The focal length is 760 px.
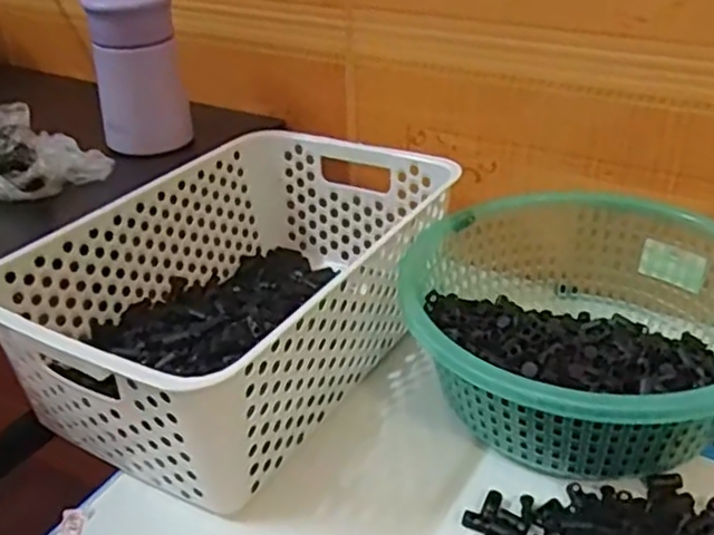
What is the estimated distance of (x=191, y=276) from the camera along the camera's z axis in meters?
0.616

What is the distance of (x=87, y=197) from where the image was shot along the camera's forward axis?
1.979ft

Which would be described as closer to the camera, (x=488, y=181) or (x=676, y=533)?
(x=676, y=533)

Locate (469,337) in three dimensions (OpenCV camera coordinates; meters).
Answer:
(0.066, 0.041, 0.442)

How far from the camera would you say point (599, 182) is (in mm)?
583

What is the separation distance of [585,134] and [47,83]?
64.9 centimetres

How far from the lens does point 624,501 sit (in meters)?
0.426

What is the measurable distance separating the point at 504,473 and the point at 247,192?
33.5 cm

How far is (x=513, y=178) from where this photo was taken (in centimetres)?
61.7

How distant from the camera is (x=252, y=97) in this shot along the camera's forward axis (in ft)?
2.315

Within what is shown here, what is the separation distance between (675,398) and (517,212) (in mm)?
221

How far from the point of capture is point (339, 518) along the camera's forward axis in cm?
43.2

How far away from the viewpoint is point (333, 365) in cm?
47.5

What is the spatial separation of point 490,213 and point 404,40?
17.0 centimetres

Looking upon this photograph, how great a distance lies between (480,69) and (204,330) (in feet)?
0.981

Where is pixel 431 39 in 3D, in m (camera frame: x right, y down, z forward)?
(0.060, -0.185, 0.611)

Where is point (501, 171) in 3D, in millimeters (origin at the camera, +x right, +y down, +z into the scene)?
(119, -79, 619)

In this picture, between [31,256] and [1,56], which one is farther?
[1,56]

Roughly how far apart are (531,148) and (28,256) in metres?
0.379

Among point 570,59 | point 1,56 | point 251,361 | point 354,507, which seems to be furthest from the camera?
point 1,56

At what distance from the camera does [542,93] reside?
22.89 inches

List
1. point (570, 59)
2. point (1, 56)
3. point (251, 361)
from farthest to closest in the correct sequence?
point (1, 56) → point (570, 59) → point (251, 361)

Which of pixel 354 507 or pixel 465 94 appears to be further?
pixel 465 94
